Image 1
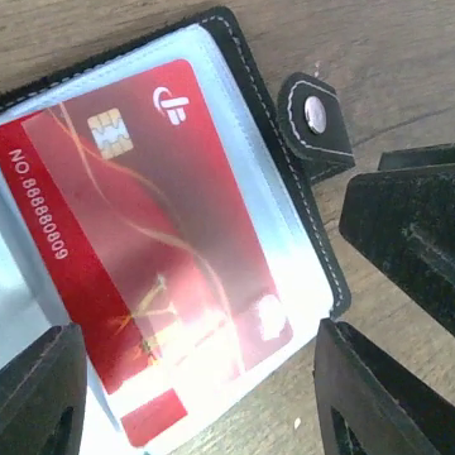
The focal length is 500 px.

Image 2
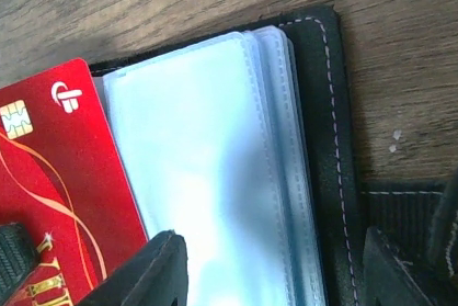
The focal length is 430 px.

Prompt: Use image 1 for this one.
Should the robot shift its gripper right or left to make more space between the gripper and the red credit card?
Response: right

